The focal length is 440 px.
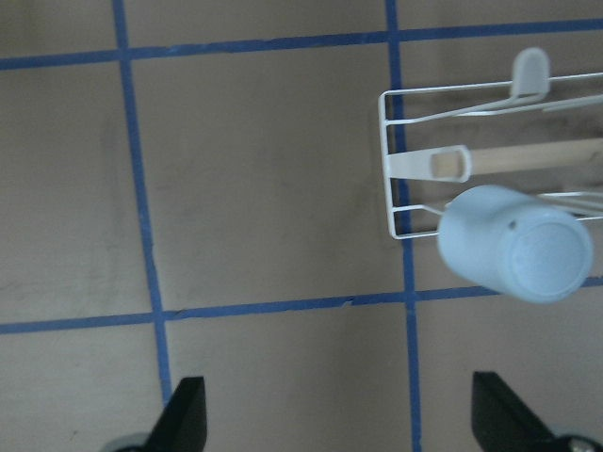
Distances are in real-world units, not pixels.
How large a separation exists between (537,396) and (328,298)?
239mm

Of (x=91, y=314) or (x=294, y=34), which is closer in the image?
(x=294, y=34)

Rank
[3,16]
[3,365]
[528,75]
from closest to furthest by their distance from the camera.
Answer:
[528,75]
[3,16]
[3,365]

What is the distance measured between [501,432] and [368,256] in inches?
11.51

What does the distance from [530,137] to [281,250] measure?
25.4cm

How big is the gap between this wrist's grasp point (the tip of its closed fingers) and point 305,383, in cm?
28.7

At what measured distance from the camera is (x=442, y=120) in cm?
39.8

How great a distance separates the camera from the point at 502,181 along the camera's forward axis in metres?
0.410

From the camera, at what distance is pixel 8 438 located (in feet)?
1.398

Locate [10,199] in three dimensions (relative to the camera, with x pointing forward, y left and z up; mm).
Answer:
(392, 263, 26)

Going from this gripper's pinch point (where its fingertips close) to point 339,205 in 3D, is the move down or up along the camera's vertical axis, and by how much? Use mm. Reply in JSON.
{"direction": "up", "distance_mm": 78}

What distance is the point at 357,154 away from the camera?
40.0cm

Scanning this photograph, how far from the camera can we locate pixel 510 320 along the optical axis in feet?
1.408

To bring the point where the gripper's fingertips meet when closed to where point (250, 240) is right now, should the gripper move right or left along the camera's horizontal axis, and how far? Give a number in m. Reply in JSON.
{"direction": "left", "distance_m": 0.061}

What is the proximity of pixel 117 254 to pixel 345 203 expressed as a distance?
0.708 feet

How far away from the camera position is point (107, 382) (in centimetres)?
42.2

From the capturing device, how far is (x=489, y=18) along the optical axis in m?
0.388

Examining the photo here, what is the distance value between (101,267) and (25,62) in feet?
0.623

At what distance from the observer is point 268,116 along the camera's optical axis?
1.284 ft

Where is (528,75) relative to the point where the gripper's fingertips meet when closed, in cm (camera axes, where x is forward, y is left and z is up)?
(8.1, -11.3, 14.2)

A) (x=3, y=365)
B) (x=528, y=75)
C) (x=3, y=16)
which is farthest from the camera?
(x=3, y=365)

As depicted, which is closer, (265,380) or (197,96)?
(197,96)

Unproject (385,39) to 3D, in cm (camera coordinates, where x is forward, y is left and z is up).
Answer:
(38.7, -7.4, 16.7)

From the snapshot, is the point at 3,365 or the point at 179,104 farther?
the point at 3,365

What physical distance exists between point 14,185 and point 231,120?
0.666 ft

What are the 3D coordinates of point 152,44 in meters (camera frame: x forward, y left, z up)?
(0.379, 0.130, 0.159)

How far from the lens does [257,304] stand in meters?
0.416
